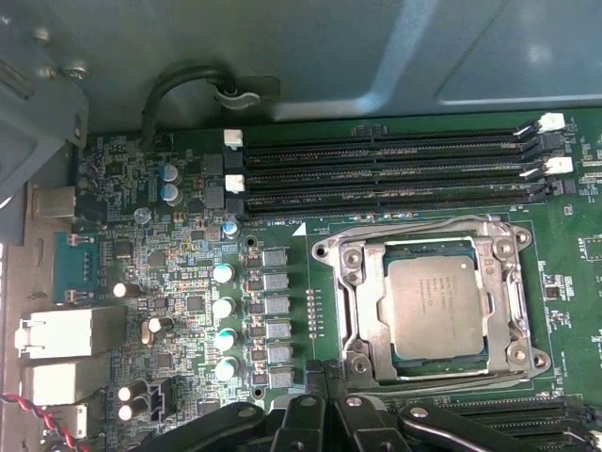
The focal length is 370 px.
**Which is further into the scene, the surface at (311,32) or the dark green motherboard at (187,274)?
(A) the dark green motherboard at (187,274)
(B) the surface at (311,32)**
A

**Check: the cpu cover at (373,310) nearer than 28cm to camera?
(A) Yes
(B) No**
A

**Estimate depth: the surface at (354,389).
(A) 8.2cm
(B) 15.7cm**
B

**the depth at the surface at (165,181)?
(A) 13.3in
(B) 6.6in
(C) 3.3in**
B

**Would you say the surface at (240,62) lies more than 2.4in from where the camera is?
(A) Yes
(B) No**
A

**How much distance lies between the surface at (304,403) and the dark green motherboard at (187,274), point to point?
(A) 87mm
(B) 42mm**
A

